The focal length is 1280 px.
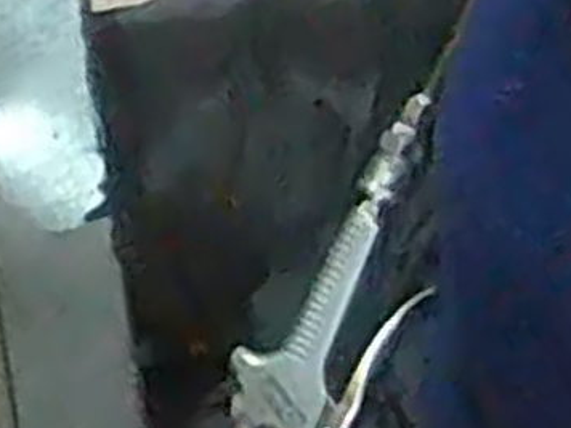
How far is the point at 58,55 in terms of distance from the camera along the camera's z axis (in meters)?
0.502

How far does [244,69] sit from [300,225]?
7.5 cm

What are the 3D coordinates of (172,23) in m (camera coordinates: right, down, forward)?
(-0.052, -0.088, 0.597)

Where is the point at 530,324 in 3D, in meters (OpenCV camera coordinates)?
(0.102, 0.046, 0.526)

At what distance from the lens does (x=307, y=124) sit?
56.9 centimetres

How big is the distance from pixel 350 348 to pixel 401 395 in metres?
0.032

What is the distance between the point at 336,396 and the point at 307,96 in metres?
0.134

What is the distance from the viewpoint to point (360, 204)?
1.872 feet

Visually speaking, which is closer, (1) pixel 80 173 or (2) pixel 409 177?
(1) pixel 80 173

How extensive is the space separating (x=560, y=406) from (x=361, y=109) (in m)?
0.158

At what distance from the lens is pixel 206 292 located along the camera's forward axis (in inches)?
23.28

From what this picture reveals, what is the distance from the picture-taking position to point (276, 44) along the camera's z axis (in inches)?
23.10

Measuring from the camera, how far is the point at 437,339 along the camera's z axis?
21.43 inches

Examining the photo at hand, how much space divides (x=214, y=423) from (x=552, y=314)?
0.552ft

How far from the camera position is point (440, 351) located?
0.543m

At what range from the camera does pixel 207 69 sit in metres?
0.582

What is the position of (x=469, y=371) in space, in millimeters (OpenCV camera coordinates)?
(78, 66, 534)

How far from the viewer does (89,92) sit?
49.8 cm

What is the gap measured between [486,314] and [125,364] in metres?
0.157

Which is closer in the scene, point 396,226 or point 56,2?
point 56,2

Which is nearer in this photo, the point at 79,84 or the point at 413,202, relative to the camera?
the point at 79,84
